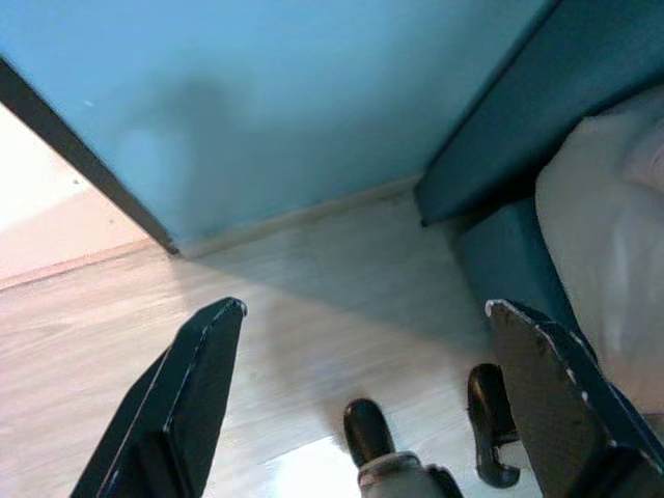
Find the distance between the wood floor located at (312, 301) and the camera. Give it in centimeters.
75.6
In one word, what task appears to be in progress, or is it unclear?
Unclear
How far away does pixel (351, 375) sit from the point where this was shot? Give it in centimeters.
72.1
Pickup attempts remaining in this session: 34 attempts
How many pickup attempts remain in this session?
34 attempts
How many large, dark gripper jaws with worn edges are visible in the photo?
Two large, dark gripper jaws are visible.
depth from camera for pixel (284, 329)
Give it in centimeters.
73.4
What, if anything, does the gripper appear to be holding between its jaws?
The gripper does not appear to be holding anything between its jaws.
